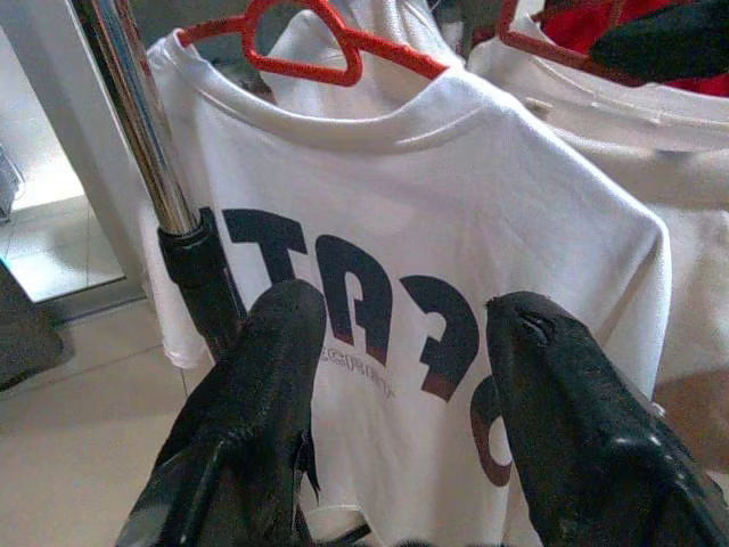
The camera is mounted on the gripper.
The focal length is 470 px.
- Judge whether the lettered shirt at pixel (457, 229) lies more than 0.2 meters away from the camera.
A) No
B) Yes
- B
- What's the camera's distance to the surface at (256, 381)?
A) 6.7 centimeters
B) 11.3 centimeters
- A
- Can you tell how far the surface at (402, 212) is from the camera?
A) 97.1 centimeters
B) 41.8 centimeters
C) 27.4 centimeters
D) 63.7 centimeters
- C
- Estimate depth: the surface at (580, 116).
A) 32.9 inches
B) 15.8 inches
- B
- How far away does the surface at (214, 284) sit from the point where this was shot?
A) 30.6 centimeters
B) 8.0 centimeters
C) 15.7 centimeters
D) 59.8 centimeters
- A
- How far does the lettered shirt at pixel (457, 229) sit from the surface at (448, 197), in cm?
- 2.0 centimeters
